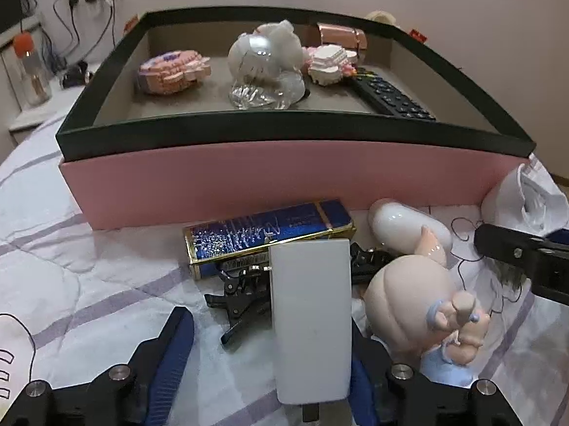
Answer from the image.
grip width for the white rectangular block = 23 millimeters
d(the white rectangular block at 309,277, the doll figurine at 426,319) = 46 millimeters
